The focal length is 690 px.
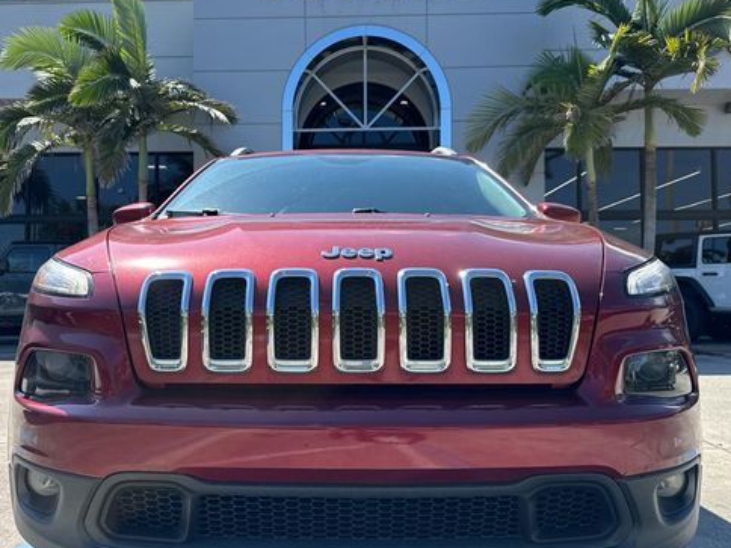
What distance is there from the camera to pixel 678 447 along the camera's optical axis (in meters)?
1.94

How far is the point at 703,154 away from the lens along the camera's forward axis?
48.8 ft

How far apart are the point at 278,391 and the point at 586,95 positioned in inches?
376

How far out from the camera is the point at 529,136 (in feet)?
35.6

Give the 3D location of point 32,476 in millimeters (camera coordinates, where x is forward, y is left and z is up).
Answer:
(1924, 949, -577)

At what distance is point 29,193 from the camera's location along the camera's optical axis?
14.6 m

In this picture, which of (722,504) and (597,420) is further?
(722,504)

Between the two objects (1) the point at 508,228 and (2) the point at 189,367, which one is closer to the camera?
(2) the point at 189,367

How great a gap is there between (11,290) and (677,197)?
42.9ft

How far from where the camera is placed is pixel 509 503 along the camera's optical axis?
1857 millimetres

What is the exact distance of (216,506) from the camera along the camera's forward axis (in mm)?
1834

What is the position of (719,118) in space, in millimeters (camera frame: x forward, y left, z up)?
(14602, -7381, 3248)

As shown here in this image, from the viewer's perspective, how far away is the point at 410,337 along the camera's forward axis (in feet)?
6.23

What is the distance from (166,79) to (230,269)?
450 inches

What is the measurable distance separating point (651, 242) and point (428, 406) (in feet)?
36.0

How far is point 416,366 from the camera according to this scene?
6.18ft

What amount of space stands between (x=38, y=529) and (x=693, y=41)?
35.0 ft

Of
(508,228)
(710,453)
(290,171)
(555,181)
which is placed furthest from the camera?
(555,181)

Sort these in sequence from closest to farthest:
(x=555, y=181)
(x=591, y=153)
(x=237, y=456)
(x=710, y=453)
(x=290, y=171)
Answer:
(x=237, y=456) < (x=290, y=171) < (x=710, y=453) < (x=591, y=153) < (x=555, y=181)

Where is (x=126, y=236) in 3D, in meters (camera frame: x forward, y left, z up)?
(2.34, 0.83, 0.13)

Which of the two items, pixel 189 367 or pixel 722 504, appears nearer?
pixel 189 367

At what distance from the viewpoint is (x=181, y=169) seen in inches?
572

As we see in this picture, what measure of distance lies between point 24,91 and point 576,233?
13.1 m
